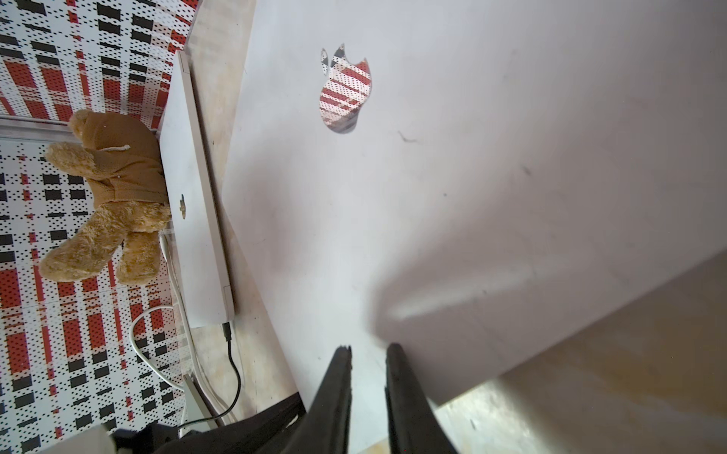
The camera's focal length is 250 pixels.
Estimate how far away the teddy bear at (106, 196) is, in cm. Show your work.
Actual size: about 27.1 cm
Edges: (103, 266), (111, 112)
Size in pixels = sqrt((111 - 103)^2 + (266 - 112)^2) = 154 px
Depth = focal length * actual size / size in pixels = 250 * 27.1 / 154 = 44.0 cm
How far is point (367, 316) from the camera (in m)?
0.11
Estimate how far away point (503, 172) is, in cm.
6.7
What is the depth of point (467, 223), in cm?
7.5
